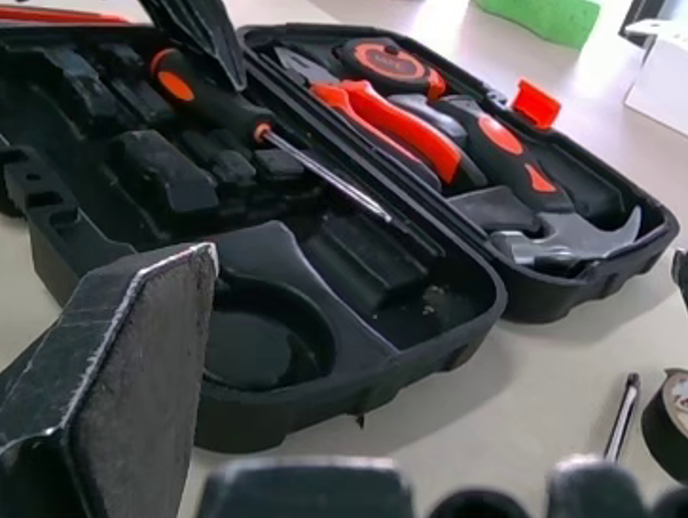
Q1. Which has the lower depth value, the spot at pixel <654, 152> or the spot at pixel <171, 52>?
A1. spot at pixel <171, 52>

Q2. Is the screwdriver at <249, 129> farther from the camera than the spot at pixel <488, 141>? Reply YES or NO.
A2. NO

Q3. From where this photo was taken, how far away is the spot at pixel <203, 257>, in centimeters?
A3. 9.9

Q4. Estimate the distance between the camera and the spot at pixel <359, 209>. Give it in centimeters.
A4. 31.9

